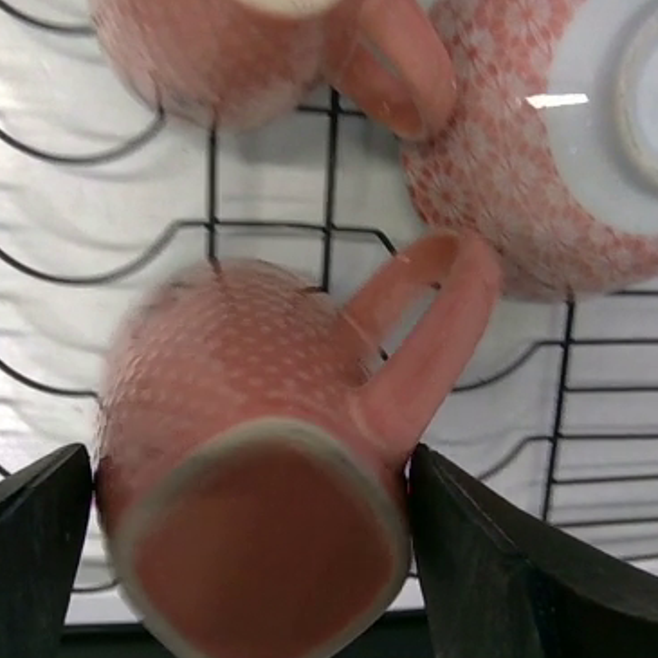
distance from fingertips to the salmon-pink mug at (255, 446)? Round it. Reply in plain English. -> The gap between the jaw tips and the salmon-pink mug at (255, 446) is about 3 centimetres.
